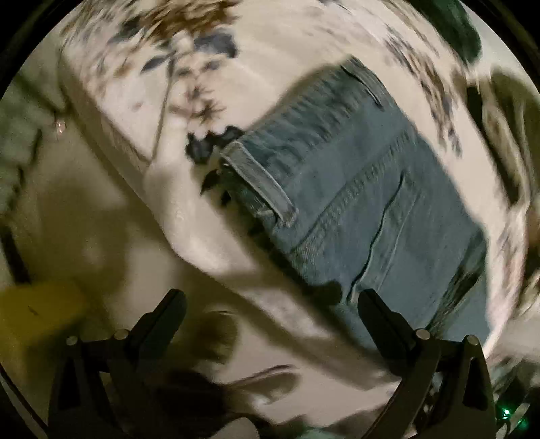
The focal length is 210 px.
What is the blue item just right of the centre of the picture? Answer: It is a piece of folded or bunched denim clothing.
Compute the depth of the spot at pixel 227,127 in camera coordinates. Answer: approximately 7.3 inches
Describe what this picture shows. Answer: A bunched blue denim garment lies on a pale fabric with a dark floral pattern, with dark gripper fingers in the foreground and a blurry floor to the left.
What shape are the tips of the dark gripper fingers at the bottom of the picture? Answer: Rounded
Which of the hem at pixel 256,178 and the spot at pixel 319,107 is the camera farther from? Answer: the spot at pixel 319,107
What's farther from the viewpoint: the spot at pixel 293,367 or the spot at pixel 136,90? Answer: the spot at pixel 293,367
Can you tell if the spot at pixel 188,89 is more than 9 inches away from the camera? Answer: no
